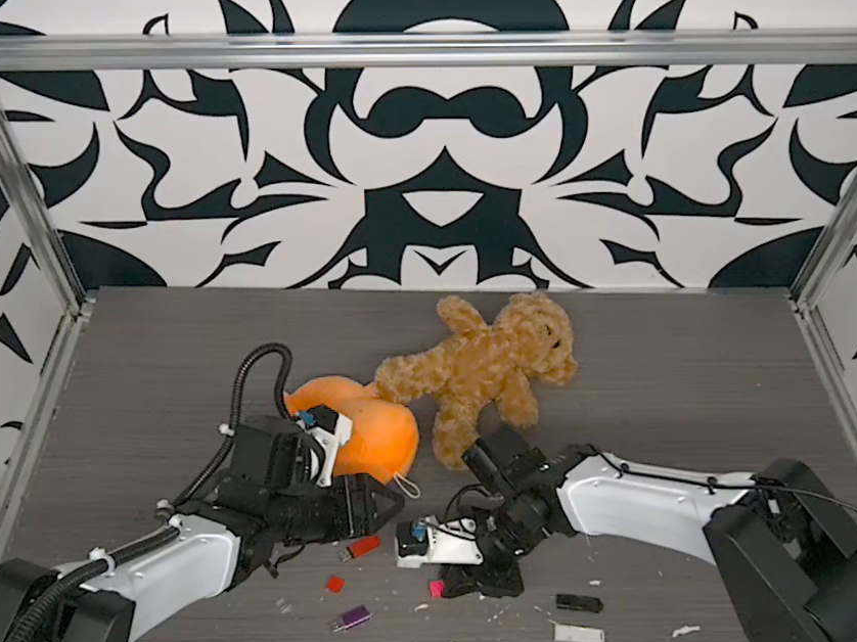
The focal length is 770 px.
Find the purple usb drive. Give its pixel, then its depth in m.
(354, 620), 0.898 m
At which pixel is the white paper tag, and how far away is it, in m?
(581, 636), 0.884 m
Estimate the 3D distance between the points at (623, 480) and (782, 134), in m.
0.669
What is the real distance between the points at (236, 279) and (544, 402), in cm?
53.0
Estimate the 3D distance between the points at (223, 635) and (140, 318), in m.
0.551
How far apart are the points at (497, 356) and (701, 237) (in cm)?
39.9
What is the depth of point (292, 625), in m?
0.897
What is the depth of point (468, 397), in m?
1.035
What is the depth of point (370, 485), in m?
0.827
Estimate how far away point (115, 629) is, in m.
0.460
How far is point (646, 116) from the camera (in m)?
1.037
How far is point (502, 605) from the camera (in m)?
0.911
